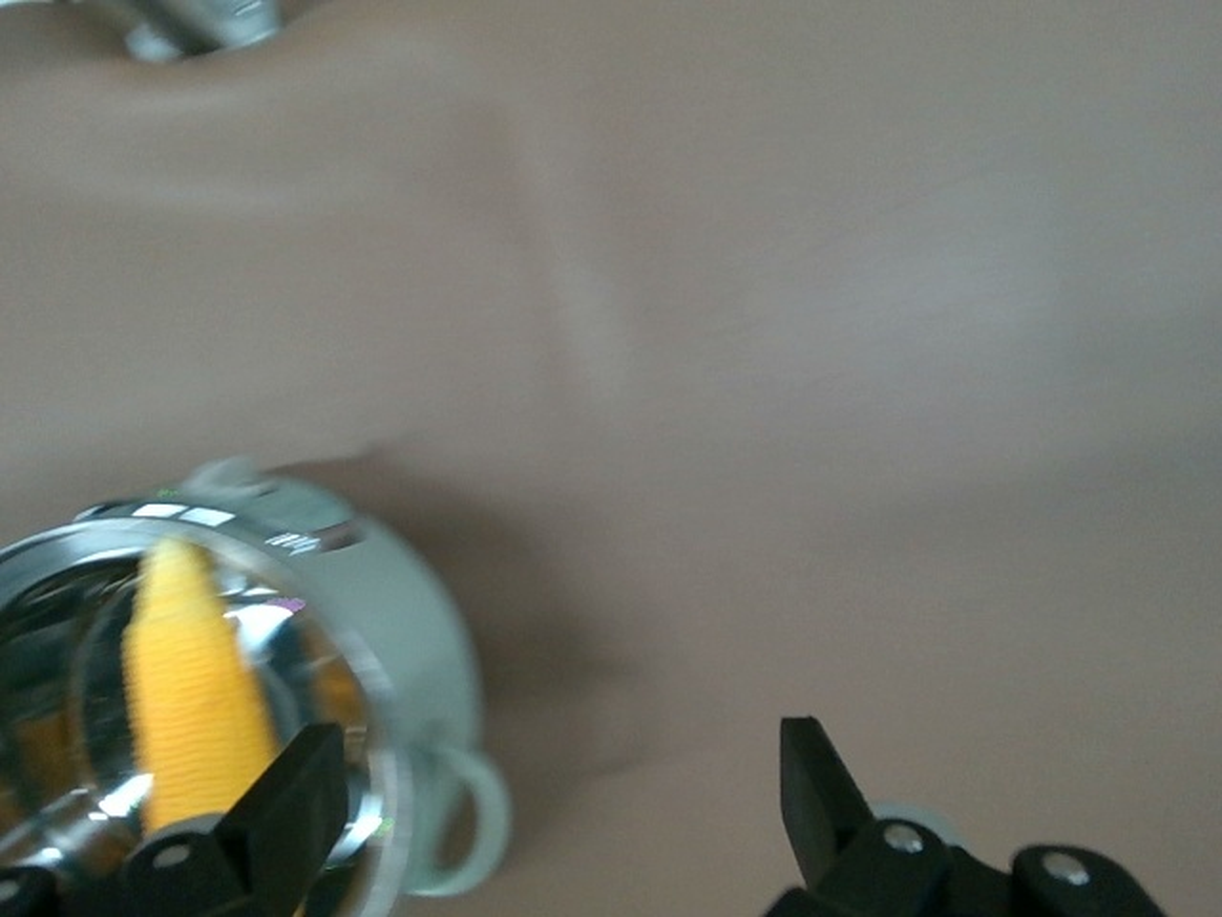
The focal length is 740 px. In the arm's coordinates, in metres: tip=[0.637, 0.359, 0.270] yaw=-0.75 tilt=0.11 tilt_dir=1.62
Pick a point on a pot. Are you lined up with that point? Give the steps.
Pot: pixel (417, 621)
Where the gripper would land: (627, 545)
Offset right in the image ≈ -0.104 m
Offset up in the image ≈ -0.030 m
Image right, in the arm's axes = (cos(yaw), sin(yaw)) = (cos(-0.75), sin(-0.75)) = (0.732, -0.682)
Image up, in the arm's axes = (-sin(yaw), cos(yaw)) = (0.682, 0.732)
Move = offset right * image right + offset up * image up = -0.104 * (0.732, -0.682) + (-0.030) * (0.682, 0.732) = (-0.097, 0.049) m
Target = tip + move = (0.637, 0.359) + (-0.097, 0.049) = (0.540, 0.408) m
Distance to move = sqrt((-0.097)^2 + 0.049^2) = 0.109 m
Lined up (within 0.02 m)? 0.109 >= 0.02, so no
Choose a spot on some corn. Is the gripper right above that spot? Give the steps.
Corn: pixel (193, 688)
Where the gripper would land: (627, 545)
Offset right in the image ≈ -0.162 m
Offset up in the image ≈ -0.033 m
Image right, in the arm's axes = (cos(yaw), sin(yaw)) = (cos(-0.75), sin(-0.75)) = (0.732, -0.682)
Image up, in the arm's axes = (-sin(yaw), cos(yaw)) = (0.682, 0.732)
Move = offset right * image right + offset up * image up = -0.162 * (0.732, -0.682) + (-0.033) * (0.682, 0.732) = (-0.141, 0.086) m
Target = tip + move = (0.637, 0.359) + (-0.141, 0.086) = (0.496, 0.445) m
Distance to move = sqrt((-0.141)^2 + 0.086^2) = 0.165 m
Lined up (within 0.02 m)? 0.165 >= 0.02, so no
